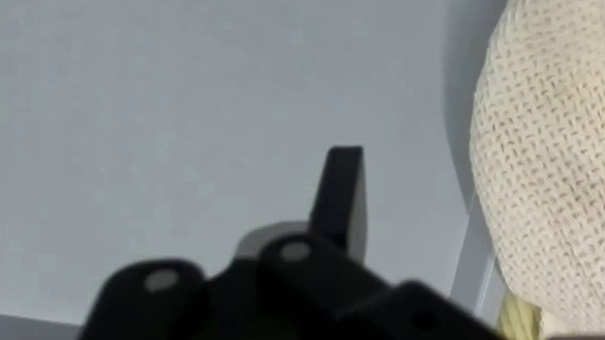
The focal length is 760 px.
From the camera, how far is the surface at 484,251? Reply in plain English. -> 31.3 cm or so.
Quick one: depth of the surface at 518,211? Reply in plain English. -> Maybe 27.4 cm.
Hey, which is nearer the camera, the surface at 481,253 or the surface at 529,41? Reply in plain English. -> Going with the surface at 529,41.
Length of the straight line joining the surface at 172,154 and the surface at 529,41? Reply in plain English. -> My estimate is 15.4 cm.
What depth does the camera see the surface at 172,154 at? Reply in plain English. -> Approximately 32.0 cm.
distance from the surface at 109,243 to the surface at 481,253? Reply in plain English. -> About 15.8 cm, straight-line.
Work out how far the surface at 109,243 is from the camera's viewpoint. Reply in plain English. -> That's 34.5 cm.
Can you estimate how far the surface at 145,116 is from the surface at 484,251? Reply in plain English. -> approx 14.8 cm
